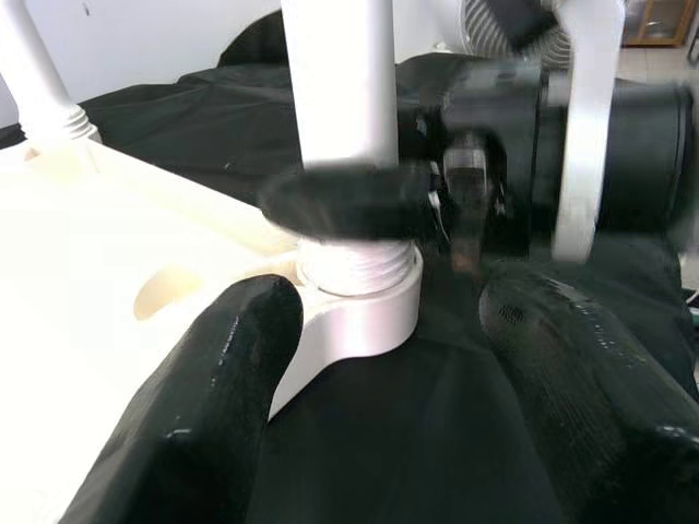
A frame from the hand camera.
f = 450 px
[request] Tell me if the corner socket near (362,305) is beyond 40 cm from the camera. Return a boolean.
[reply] false
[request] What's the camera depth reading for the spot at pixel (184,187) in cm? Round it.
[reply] ~27 cm
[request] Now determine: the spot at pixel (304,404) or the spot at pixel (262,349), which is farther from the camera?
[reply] the spot at pixel (304,404)
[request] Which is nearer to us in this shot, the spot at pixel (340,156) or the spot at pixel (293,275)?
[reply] the spot at pixel (340,156)
